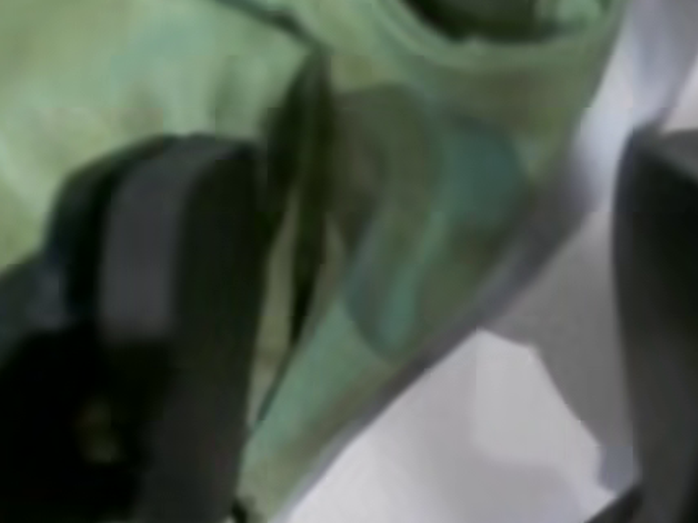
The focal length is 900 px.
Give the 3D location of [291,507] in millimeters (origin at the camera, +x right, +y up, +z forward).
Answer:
(-12, -53, 192)

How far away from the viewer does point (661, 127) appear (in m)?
0.101

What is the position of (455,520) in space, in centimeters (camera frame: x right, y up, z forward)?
(2.0, -4.8, 16.5)

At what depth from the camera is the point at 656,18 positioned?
10.1cm

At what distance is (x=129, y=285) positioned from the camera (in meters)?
0.088

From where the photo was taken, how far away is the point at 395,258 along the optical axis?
120mm

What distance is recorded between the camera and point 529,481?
15.0cm

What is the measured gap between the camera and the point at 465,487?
0.523 feet

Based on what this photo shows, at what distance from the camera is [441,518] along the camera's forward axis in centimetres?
16.7

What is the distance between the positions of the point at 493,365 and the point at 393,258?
3.2 centimetres

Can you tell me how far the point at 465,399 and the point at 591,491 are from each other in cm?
2.6

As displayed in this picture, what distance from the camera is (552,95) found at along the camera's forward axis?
10.0cm

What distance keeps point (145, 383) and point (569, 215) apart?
5.6cm

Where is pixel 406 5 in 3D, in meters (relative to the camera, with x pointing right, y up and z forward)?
(0.007, 0.030, 0.106)

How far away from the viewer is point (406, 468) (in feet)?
0.543
